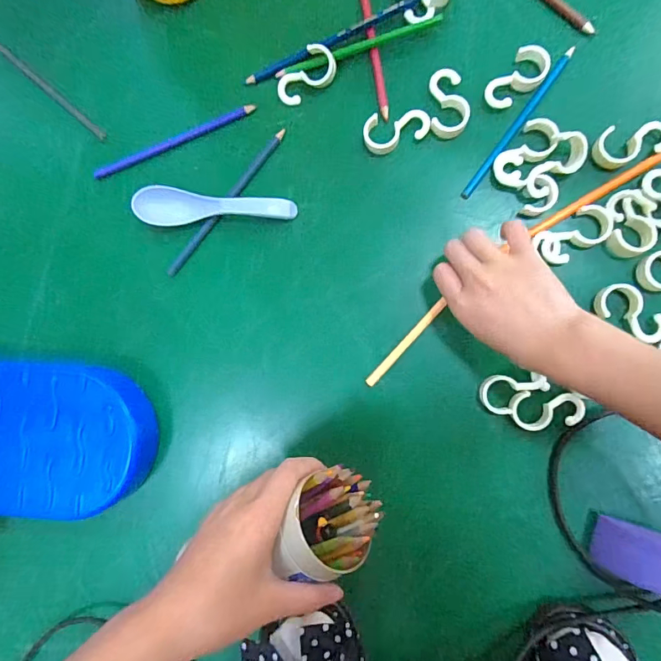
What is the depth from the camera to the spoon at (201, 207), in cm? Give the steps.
Edges: (130, 206), (297, 206)
Actual size across the view ≈ 15.2 cm
Apparent size = 297 − 130 = 167 px
Focal length ≈ 440 px
Depth = focal length × actual size ÷ apparent size = 440 × 15.2 ÷ 167 = 40.0 cm
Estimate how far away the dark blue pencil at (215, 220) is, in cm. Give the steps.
Edges: (285, 129), (168, 275)
Actual size across the view ≈ 17.4 cm
Apparent size = √((285 − 168)² + (275 − 129)²) = 187 px
Depth = focal length × actual size ÷ apparent size = 440 × 17.4 ÷ 187 = 40.9 cm
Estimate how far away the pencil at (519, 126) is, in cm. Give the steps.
Edges: (574, 46), (463, 198)
Actual size across the view ≈ 16.0 cm
Apparent size = √((574 − 463)² + (198 − 46)²) = 188 px
Depth = focal length × actual size ÷ apparent size = 440 × 16.0 ÷ 188 = 37.4 cm
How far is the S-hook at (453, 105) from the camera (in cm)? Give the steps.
Edges: (447, 68), (451, 139)
Actual size across the view ≈ 6.2 cm
Apparent size = √((451 − 447)² + (139 − 68)²) = 71 px
Depth = focal length × actual size ÷ apparent size = 440 × 6.2 ÷ 71 = 38.4 cm
